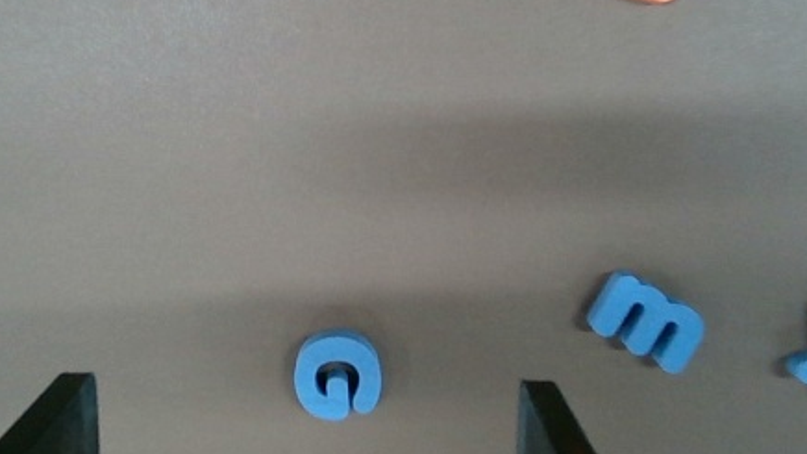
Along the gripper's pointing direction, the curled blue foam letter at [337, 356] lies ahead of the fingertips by 0.092 metres.
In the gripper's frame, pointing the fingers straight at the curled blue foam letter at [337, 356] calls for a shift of 0.004 metres right and 0.023 metres down.
